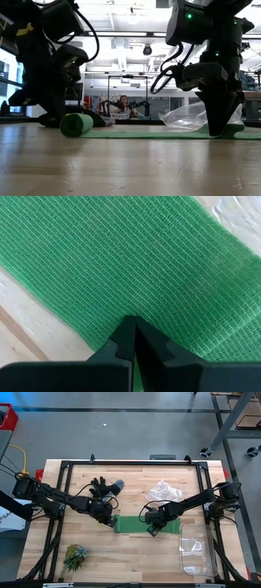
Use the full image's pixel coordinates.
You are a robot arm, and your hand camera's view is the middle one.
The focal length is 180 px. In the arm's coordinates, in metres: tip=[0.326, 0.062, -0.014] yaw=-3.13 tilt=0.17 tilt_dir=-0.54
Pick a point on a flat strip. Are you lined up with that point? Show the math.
Flat strip: pixel (129, 292)
Where the gripper would land: (135, 323)
Offset right in the image: about -0.004 m
Offset up in the image: about 0.020 m
Image right, in the arm's axes = (cos(yaw), sin(yaw)) = (cos(-3.13), sin(-3.13)) = (-1.000, -0.012)
Image up, in the arm's axes = (-sin(yaw), cos(yaw)) = (0.012, -1.000)
Move = offset right * image right + offset up * image up = -0.004 * (-1.000, -0.012) + 0.020 * (0.012, -1.000) = (0.004, -0.020) m
Target = tip + move = (0.326, 0.062) + (0.004, -0.020) = (0.330, 0.042) m
Distance to move = sqrt(0.004^2 + (-0.020)^2) = 0.02040 m
Lined up (within 0.02 m)? 0.02040 >= 0.02, so no
